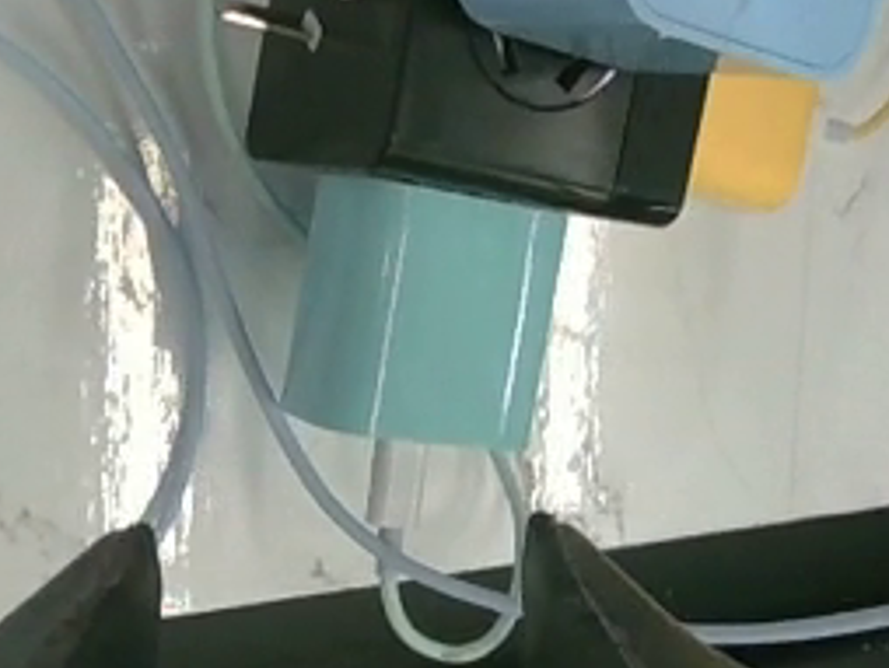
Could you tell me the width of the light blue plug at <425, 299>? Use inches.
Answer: 1.7 inches
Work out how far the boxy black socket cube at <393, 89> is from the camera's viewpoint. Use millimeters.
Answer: 205 millimeters
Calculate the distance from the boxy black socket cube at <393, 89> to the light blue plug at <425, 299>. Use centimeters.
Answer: 3.6 centimeters
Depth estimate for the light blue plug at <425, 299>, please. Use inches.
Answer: 8.8 inches
